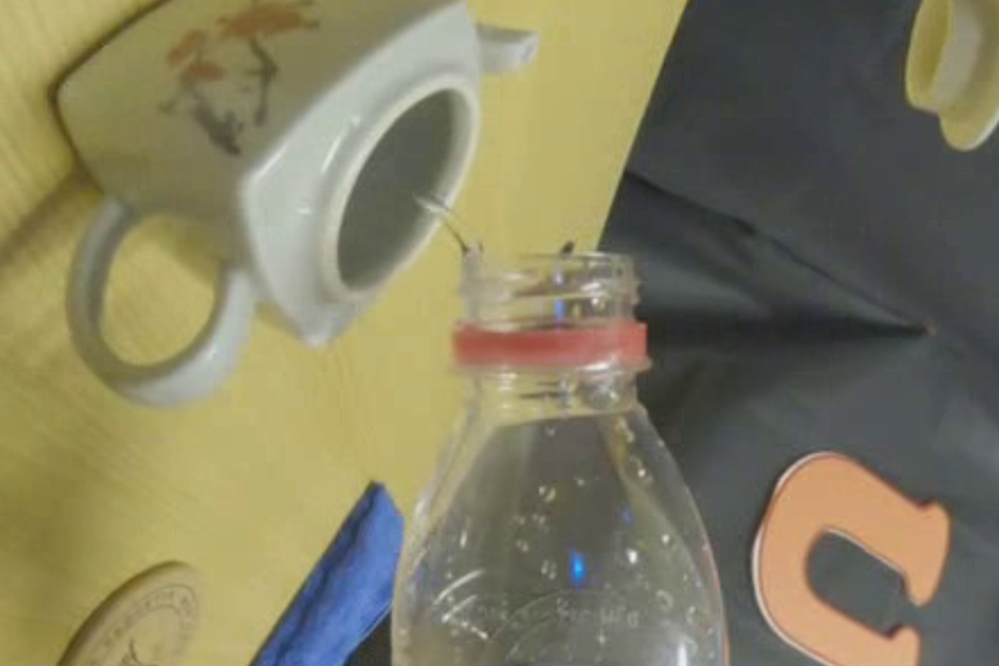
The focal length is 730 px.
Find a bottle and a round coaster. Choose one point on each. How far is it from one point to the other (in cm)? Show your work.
Bottle: at (560, 615), depth ~ 10.6 cm
Round coaster: at (137, 633), depth ~ 30.9 cm
Difference in the image plane ~ 23.6 cm
Depth difference = 30.9 - 10.6 = 20.3 cm
Total distance = sqrt(difference in the image plane**2 + depth difference**2) = sqrt(23.6**2 + 20.3**2) = 31.1 cm
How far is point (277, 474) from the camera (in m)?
0.396
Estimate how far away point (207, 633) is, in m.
0.404
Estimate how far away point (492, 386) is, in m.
0.111
